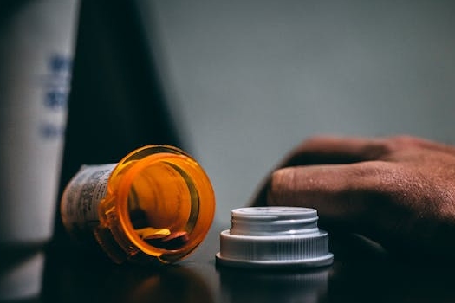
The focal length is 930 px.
Q1. Can you tell how far the white prescription label is from the camera (m)? Just the number.
A1. 0.322

Q2. Can you tell how far the orange pill bottle at (141, 205) is from the camera (m)? Just the number.
A2. 0.333

Q3. How far does the white bottle cap lie from the point of view of this shot (m)? Just the number.
A3. 0.303

Q4. i need the depth for the spot at (250, 238)
Report lengths in m. Just the number.
A4. 0.306

Q5. Depth estimate for the spot at (440, 202), please. Report lengths in m. Just the number.
A5. 0.330

